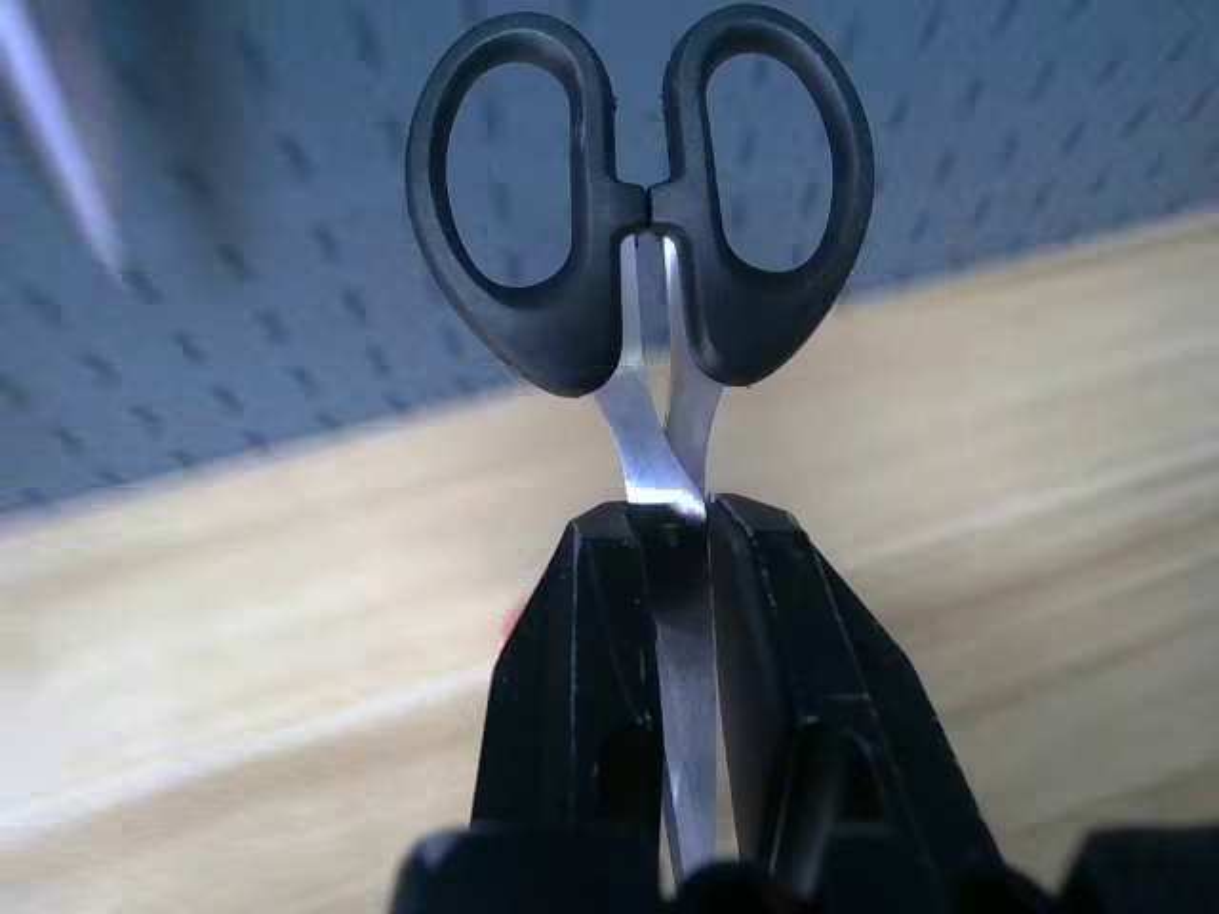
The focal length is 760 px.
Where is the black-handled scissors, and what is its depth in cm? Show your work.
Position in the image: (564, 332)
Endpoints: (425, 88), (817, 323)
Size in pixels = √((817 - 425)² + (323 - 88)²) = 457 px
Actual size ≈ 6.1 cm
Depth = focal length · actual size / size in pixels = 760 · 6.1 / 457 = 10.1 cm
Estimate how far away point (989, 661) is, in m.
0.214
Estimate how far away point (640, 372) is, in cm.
10.3
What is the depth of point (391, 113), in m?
0.178
